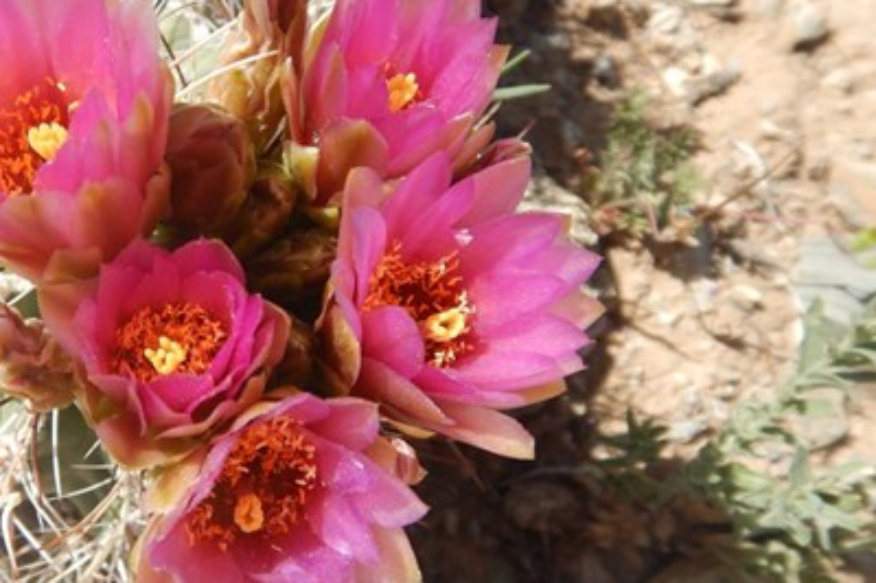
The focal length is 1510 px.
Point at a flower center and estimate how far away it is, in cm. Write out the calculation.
Position in the image: (259, 485)
Opposite edges: (198, 544), (303, 428)
Size in pixels = √((303 - 198)² + (544 - 428)²) = 156 px
Real size ≈ 2.0 cm
Distance from the camera = focal length × real size / size in pixels = 1510 × 2.0 / 156 = 19.4 cm
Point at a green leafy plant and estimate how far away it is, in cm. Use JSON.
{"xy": [817, 505], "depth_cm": 28.8}
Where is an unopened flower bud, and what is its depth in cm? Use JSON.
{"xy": [268, 38], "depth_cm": 21.3}
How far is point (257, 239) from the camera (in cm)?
21.0
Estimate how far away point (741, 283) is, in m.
0.358
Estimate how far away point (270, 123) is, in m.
0.220
